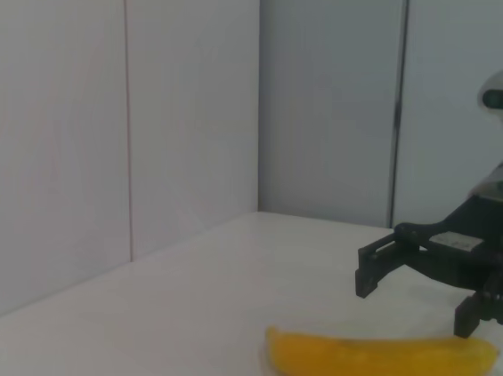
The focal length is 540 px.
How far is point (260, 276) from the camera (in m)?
0.675
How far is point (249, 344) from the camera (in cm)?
49.8
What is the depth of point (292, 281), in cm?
66.1
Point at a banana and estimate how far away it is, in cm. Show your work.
Position in the image: (296, 354)
Edges: (267, 351), (494, 362)
Apparent size = sqrt((494 - 267)^2 + (362 - 351)^2) = 227 px
Actual size: about 18.0 cm
Depth = focal length * actual size / apparent size = 540 * 18.0 / 227 = 42.8 cm
